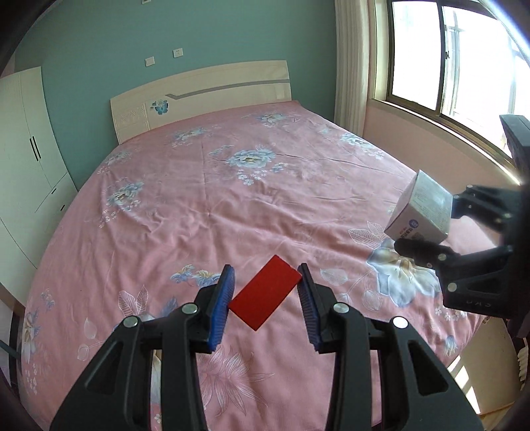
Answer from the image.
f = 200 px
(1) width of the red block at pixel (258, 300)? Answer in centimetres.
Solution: 1.9 cm
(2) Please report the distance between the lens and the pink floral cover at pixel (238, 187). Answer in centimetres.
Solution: 68.5 cm
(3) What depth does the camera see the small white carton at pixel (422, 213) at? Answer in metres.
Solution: 0.114 m
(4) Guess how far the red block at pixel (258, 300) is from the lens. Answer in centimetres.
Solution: 9.6 cm
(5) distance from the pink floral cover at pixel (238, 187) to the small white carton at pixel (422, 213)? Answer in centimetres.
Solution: 61.8 cm
